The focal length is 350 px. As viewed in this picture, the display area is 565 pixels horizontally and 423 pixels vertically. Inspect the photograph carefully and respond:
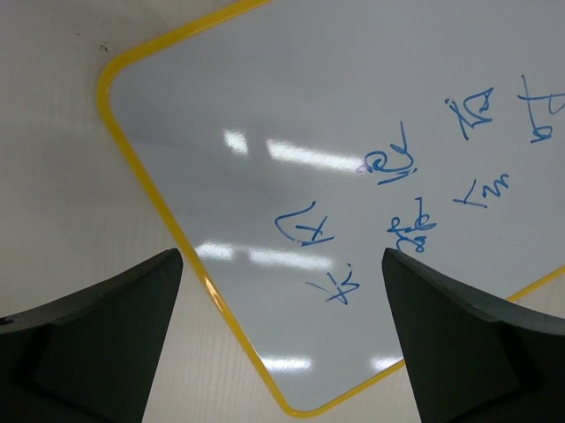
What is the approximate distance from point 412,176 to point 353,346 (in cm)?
13.3

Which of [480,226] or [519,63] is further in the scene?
[480,226]

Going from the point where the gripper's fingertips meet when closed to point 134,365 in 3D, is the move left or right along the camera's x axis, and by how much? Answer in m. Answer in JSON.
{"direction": "left", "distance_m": 0.044}

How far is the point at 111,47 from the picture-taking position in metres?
0.176

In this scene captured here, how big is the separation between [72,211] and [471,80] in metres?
0.258

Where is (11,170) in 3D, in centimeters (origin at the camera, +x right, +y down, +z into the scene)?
(-14.5, -2.5, 18.2)

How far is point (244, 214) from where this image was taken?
0.214m

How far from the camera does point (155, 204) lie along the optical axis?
201 millimetres

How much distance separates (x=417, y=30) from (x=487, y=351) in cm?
19.8

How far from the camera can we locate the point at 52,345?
0.225 feet

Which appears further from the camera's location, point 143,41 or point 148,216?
point 148,216

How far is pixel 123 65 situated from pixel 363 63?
0.440 feet

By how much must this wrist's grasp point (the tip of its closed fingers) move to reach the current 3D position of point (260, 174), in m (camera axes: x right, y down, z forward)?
(-0.013, -0.043, 0.060)

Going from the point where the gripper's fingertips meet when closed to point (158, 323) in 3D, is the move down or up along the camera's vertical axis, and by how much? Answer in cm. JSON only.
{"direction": "down", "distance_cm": 2.1}

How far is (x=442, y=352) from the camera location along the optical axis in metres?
0.095

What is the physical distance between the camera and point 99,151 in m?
0.188

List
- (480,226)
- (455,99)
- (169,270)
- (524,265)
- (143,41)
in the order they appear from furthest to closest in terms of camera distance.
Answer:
(524,265)
(480,226)
(455,99)
(143,41)
(169,270)

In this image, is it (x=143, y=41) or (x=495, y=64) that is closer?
(x=143, y=41)

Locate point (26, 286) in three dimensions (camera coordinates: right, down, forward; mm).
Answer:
(-150, 41, 199)

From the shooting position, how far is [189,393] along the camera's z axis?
9.52 inches

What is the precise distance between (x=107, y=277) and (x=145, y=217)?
44mm

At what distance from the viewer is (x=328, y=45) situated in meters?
0.198

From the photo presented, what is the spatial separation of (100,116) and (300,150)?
112 millimetres

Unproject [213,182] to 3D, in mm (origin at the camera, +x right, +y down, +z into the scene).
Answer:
(-42, -20, 205)

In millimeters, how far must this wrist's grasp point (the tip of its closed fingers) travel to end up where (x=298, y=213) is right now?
76

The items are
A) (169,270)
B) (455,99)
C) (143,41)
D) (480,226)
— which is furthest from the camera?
(480,226)

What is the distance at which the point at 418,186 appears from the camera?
0.236 metres
